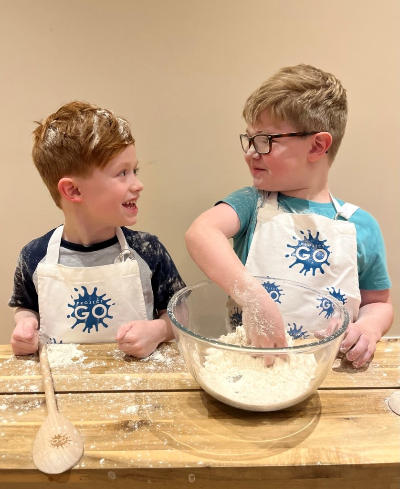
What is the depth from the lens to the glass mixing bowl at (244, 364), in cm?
63.1
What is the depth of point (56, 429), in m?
0.569
